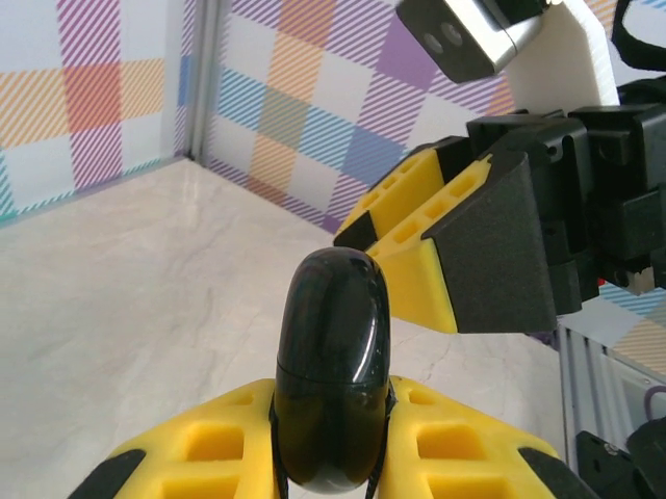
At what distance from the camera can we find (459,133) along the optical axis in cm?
61.0

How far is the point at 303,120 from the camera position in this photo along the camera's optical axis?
706mm

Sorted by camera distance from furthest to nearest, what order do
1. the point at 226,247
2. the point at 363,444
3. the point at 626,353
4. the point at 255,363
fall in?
the point at 626,353
the point at 226,247
the point at 255,363
the point at 363,444

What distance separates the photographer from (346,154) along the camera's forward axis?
2.302 feet

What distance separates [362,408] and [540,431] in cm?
51.8

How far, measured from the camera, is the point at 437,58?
0.161m

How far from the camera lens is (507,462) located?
0.186ft

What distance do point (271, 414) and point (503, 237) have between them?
87 millimetres

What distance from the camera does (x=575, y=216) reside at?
0.134 m

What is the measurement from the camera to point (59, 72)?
506mm

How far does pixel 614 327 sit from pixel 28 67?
0.885m

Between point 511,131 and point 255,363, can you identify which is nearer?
point 511,131

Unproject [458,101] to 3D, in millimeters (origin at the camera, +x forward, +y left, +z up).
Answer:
(592, -191, 218)

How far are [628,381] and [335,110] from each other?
0.613 metres

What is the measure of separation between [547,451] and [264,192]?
2.549 feet

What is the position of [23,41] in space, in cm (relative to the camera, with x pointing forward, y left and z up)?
(45.5, 34.1, 23.6)

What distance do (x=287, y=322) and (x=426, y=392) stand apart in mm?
31

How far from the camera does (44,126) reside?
20.48 inches

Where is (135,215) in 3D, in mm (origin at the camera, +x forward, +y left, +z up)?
(581, 273, 50)

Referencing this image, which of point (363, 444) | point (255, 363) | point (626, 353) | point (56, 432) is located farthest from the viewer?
point (626, 353)

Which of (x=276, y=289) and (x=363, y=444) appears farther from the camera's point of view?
(x=276, y=289)

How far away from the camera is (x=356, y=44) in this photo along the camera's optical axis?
615mm
